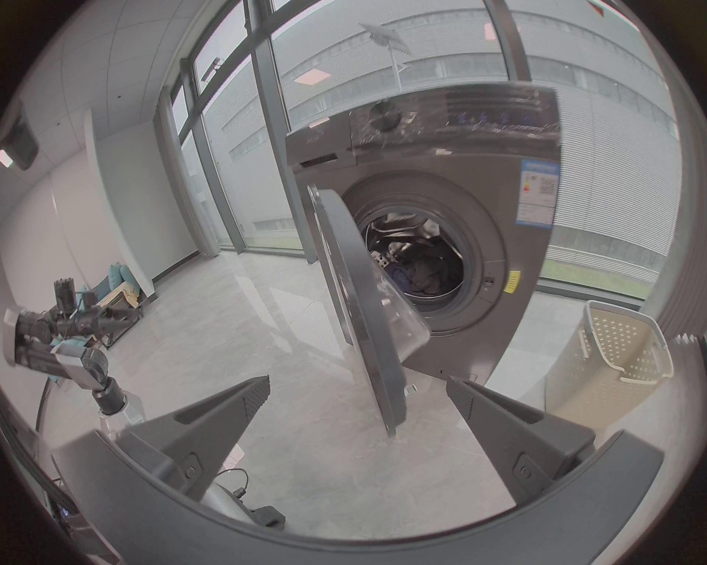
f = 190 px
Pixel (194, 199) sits 211.8 cm from the camera.
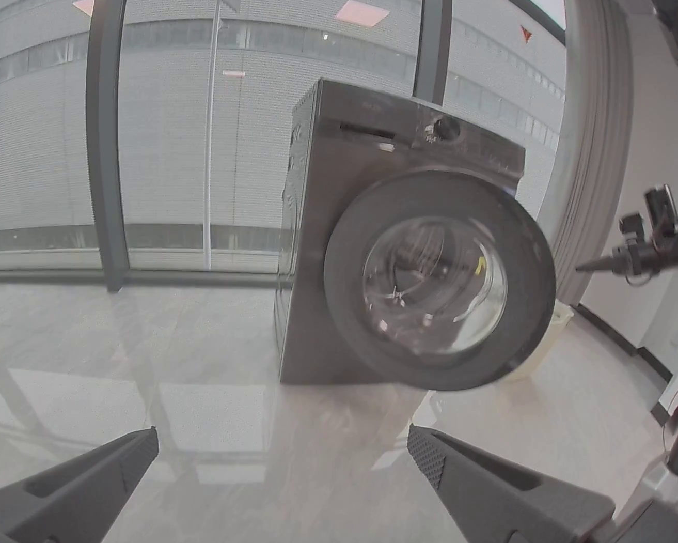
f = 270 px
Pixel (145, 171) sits 100.8 cm from the camera.
